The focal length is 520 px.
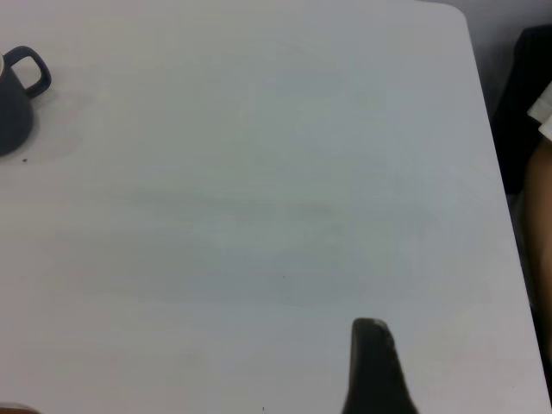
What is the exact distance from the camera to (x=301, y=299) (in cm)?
49.0

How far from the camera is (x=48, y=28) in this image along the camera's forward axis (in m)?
0.650

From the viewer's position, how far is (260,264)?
50.6 centimetres

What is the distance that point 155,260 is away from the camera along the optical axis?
0.501m

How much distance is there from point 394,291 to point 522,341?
12.1 cm

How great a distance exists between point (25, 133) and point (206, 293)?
259 millimetres

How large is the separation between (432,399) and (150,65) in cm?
47.3

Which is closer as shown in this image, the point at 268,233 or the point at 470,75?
the point at 268,233

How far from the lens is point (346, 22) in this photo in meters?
0.690

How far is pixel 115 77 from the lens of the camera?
2.020 feet

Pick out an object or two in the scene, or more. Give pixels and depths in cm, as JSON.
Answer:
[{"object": "bare white table", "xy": [259, 216], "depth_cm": 53.2}, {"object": "grey cup", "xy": [13, 103], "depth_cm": 51.8}]

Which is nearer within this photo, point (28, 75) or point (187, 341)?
point (187, 341)

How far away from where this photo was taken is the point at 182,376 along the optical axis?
448 mm

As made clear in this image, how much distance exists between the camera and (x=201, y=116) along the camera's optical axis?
595mm

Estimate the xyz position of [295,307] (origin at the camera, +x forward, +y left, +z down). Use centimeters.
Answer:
(48.5, -2.2, 8.9)

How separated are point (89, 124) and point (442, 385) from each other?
0.442 m

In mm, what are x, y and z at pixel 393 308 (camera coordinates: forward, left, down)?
(491, -114, 91)

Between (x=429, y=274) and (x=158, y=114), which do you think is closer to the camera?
(x=429, y=274)
